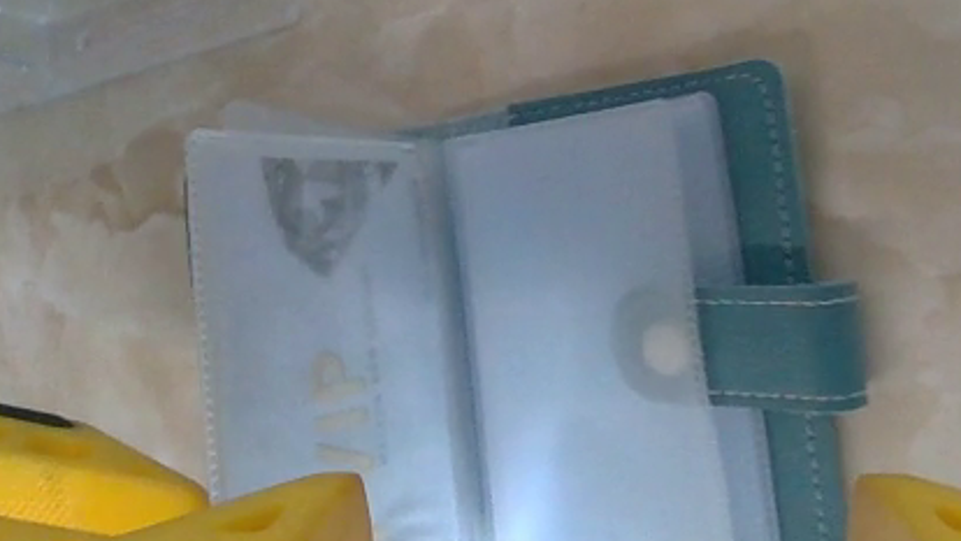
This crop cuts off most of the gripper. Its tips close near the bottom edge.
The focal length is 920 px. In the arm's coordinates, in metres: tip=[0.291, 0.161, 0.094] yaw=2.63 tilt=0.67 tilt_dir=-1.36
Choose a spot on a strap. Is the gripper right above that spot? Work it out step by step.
Strap: pixel (783, 349)
Spot straight below the gripper: (801, 396)
Gap right in the image ≈ -0.003 m
Gap up in the image ≈ 0.007 m
Image right, in the arm's axes = (cos(yaw), sin(yaw)) = (cos(2.63), sin(2.63)) = (-0.872, 0.490)
Image up, in the arm's axes = (-sin(yaw), cos(yaw)) = (-0.490, -0.872)
Move = gap right × image right + gap up × image up = -0.003 × (-0.872, 0.490) + 0.007 × (-0.490, -0.872) = (-0.001, -0.008) m
New position = tip + move = (0.291, 0.161) + (-0.001, -0.008) = (0.290, 0.153) m
Length of the move = √((-0.001)² + (-0.008)²) = 0.008 m
Lined up (within 0.02 m)? 0.008 < 0.02, so yes
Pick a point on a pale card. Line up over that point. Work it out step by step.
Pale card: pixel (316, 272)
Spot straight below the gripper: (801, 396)
Gap right in the image ≈ -0.083 m
Gap up in the image ≈ 0.021 m
Image right, in the arm's axes = (cos(yaw), sin(yaw)) = (cos(2.63), sin(2.63)) = (-0.872, 0.490)
Image up, in the arm's axes = (-sin(yaw), cos(yaw)) = (-0.490, -0.872)
Move = gap right × image right + gap up × image up = -0.083 × (-0.872, 0.490) + 0.021 × (-0.490, -0.872) = (0.062, -0.059) m
New position = tip + move = (0.291, 0.161) + (0.062, -0.059) = (0.353, 0.102) m
Length of the move = √(0.062² + (-0.059)²) = 0.086 m
Lined up before the move (within 0.02 m)? 0.086 ≥ 0.02, so no
